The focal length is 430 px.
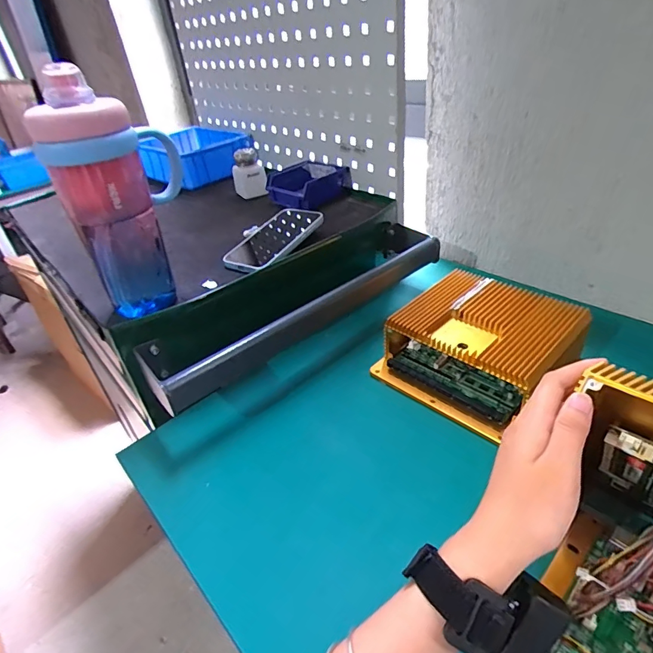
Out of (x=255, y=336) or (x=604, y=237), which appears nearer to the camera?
(x=255, y=336)

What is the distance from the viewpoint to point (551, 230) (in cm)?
61.9

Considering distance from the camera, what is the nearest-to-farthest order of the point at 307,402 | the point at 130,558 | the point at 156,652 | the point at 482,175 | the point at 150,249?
the point at 150,249, the point at 307,402, the point at 482,175, the point at 156,652, the point at 130,558

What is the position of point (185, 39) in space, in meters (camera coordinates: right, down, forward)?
(-0.286, -0.582, 0.876)

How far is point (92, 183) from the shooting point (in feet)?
1.261

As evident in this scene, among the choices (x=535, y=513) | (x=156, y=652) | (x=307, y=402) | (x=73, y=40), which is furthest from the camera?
(x=73, y=40)

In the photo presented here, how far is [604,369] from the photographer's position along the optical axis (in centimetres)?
28.4

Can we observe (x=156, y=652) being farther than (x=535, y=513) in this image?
Yes

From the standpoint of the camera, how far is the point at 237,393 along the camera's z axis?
0.532m

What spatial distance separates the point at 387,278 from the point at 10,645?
47.37 inches

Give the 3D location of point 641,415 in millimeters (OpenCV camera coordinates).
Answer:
(217, 61, 298)

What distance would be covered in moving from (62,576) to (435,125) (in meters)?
1.357

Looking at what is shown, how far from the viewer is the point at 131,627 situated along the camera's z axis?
3.342 feet

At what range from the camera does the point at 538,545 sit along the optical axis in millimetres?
241

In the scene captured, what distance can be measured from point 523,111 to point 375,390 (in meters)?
0.411

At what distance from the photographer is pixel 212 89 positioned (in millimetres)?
914

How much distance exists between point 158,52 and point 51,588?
148.4 centimetres

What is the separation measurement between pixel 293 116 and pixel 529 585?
2.497 ft

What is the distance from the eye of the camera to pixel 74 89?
34.8cm

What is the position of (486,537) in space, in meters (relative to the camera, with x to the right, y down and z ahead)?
(0.093, 0.122, 0.250)

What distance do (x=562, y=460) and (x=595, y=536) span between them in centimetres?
15.3

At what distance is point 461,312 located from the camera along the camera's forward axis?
524mm

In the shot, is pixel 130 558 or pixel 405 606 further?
pixel 130 558
